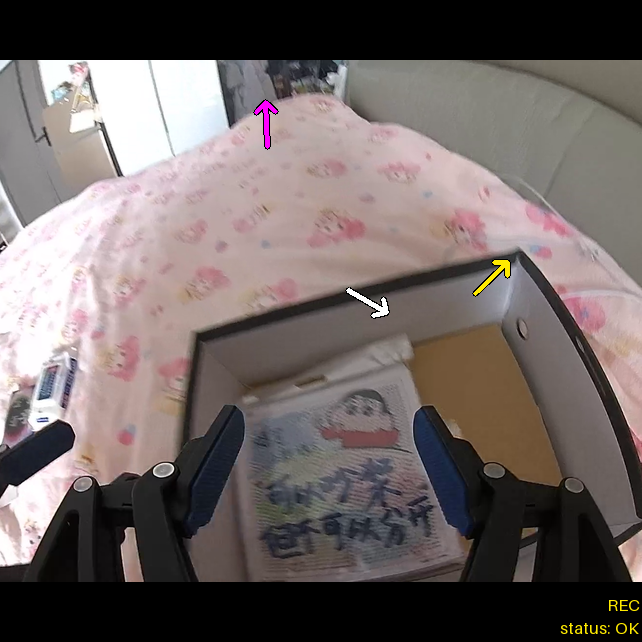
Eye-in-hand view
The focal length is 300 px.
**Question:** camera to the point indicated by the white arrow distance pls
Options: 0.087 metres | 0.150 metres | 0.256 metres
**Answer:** 0.256 metres

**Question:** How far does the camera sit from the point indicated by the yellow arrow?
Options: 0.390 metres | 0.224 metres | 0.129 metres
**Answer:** 0.224 metres

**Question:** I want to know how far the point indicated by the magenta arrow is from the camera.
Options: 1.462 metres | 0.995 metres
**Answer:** 1.462 metres

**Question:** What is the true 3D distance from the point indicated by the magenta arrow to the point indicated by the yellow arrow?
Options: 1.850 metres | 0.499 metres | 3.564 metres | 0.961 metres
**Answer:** 1.850 metres

